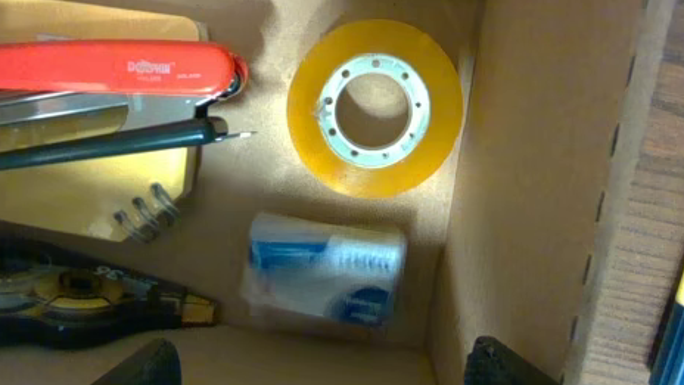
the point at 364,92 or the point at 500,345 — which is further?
the point at 364,92

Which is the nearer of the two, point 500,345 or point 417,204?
point 500,345

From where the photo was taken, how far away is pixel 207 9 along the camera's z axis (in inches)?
6.54

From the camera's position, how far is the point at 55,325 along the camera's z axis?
152 millimetres

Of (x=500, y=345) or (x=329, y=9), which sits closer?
(x=500, y=345)

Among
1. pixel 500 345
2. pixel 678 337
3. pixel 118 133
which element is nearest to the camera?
pixel 500 345

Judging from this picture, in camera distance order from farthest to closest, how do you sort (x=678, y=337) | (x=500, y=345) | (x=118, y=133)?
(x=678, y=337)
(x=118, y=133)
(x=500, y=345)

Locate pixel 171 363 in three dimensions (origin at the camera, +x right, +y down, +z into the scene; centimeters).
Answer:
(-3.3, 3.3, 9.0)

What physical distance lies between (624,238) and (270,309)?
133 mm

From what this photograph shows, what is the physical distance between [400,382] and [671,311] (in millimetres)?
101

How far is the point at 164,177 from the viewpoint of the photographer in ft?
0.540

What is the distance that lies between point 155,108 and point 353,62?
6.3 centimetres

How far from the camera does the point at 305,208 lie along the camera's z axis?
177 mm

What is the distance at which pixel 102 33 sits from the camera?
15.7cm

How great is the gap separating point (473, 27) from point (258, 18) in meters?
0.073

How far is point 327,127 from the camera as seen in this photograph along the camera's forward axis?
0.157 metres

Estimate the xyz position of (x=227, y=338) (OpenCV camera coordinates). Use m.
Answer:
(-0.043, 0.055, 0.176)

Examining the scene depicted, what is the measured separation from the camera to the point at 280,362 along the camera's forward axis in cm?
16.6

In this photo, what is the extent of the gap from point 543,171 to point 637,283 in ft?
0.343

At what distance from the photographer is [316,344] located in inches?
7.11

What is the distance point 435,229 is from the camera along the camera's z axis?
17.7 cm

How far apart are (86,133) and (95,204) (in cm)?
2.8

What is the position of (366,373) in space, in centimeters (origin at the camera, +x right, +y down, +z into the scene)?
(0.8, 6.3, 16.6)
